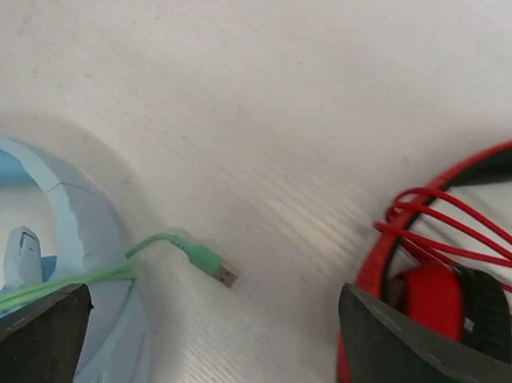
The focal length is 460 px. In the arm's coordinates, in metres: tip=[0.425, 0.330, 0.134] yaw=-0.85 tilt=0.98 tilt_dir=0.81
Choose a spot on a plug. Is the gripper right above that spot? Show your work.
Plug: pixel (222, 272)
Spot straight below the gripper: (246, 292)
Gap right in the image ≈ -0.014 m
Gap up in the image ≈ 0.011 m
Image right, in the arm's axes = (cos(yaw), sin(yaw)) = (cos(-0.85), sin(-0.85)) = (0.660, -0.751)
Image up, in the arm's axes = (-sin(yaw), cos(yaw)) = (0.751, 0.660)
Move = gap right × image right + gap up × image up = -0.014 × (0.660, -0.751) + 0.011 × (0.751, 0.660) = (-0.001, 0.018) m
Goal = tip + move = (0.425, 0.330) + (-0.001, 0.018) = (0.424, 0.348) m
Length of the move = √((-0.001)² + 0.018²) = 0.018 m
Lined up (within 0.02 m)? 0.018 < 0.02, so yes
